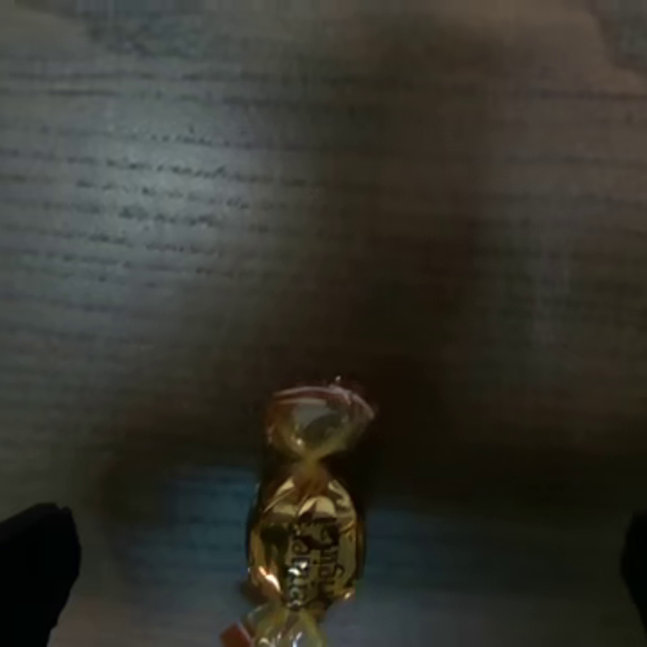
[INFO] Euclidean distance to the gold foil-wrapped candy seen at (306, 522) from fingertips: 9 millimetres.
